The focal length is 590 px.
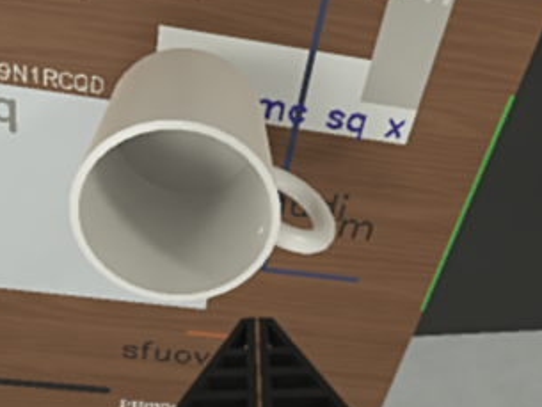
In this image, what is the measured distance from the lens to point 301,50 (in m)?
0.293

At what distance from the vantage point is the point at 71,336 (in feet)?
1.218

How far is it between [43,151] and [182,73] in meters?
0.103

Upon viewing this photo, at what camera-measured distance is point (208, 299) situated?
36.5 cm

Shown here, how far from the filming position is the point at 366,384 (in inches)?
16.30

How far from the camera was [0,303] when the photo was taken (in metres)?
0.354

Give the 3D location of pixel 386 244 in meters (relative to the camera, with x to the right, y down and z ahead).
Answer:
(0.069, 0.025, 0.355)

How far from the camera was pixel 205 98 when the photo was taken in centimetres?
23.1

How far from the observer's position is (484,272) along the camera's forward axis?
0.375 m

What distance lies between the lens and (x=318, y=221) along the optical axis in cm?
27.4

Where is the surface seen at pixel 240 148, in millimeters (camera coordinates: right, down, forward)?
(-11, -20, 213)
